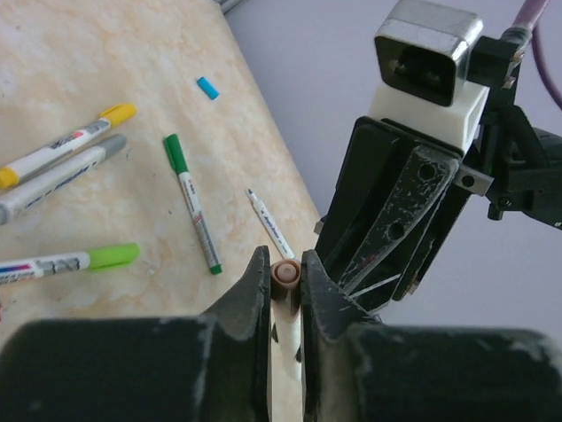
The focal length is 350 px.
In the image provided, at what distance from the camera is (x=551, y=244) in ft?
1.932

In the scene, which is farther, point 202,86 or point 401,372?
point 202,86

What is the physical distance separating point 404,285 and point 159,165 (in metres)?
0.229

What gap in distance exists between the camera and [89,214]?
22.8cm

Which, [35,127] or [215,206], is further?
[215,206]

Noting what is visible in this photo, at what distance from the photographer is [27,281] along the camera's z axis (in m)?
0.179

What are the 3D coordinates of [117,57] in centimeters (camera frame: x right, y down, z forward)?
(-15.4, -14.5, 32.6)

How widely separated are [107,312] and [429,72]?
0.725 feet

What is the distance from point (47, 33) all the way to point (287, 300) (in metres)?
0.281

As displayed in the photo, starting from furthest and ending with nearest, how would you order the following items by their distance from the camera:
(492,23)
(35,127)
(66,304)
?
1. (492,23)
2. (35,127)
3. (66,304)

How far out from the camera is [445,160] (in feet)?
0.542

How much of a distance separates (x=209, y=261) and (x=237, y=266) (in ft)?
0.157

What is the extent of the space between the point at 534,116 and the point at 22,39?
0.683 metres

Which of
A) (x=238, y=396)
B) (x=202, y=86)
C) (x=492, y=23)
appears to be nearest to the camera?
(x=238, y=396)

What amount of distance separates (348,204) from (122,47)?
0.294 meters

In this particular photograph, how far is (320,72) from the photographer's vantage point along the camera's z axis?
26.92 inches

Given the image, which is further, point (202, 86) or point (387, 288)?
point (202, 86)

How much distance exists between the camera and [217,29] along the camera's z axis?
2.028 ft

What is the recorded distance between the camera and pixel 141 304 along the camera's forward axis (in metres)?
0.234

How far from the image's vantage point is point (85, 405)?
0.098ft

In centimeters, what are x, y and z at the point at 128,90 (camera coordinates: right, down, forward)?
(-14.1, -11.1, 31.9)

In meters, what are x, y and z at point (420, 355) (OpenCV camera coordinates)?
(0.013, 0.013, 0.032)

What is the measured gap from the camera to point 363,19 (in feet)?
2.112
